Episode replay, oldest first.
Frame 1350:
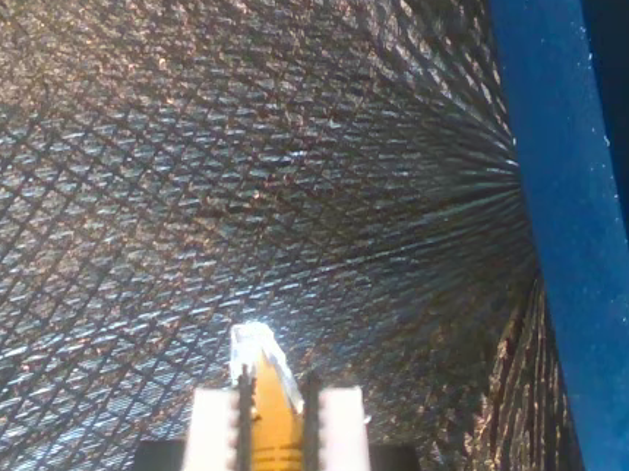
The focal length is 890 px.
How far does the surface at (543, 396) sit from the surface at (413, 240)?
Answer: 9.0 centimeters
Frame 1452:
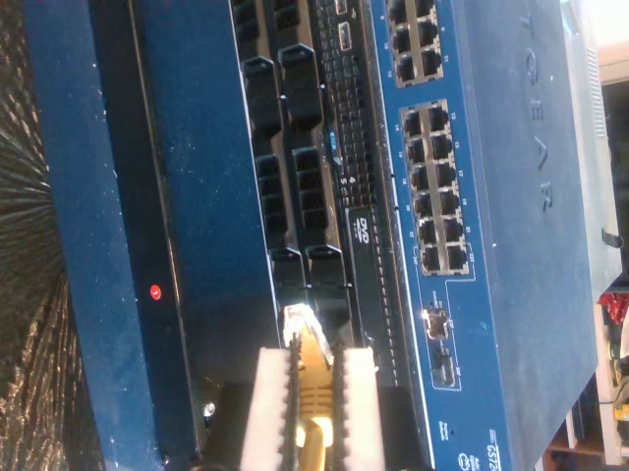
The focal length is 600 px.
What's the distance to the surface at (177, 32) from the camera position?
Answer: 39.9 centimeters
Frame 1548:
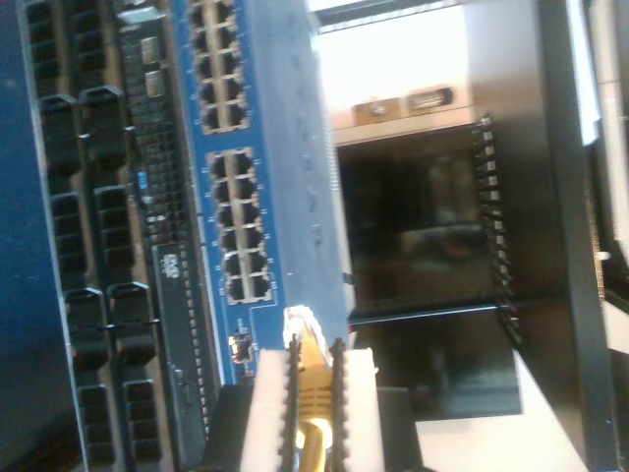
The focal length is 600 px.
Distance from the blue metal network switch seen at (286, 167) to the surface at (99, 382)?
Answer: 17.0 centimeters
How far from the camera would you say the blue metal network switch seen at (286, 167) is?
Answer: 38.5 centimeters
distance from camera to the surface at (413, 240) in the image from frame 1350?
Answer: 38.7 centimeters
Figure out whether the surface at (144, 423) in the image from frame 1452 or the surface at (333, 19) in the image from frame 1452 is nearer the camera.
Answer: The surface at (333, 19) in the image from frame 1452
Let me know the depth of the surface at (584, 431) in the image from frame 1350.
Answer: 45.1 centimeters
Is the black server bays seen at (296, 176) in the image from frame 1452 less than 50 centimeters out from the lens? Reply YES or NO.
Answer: YES
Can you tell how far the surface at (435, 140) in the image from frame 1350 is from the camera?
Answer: 39.4 centimeters
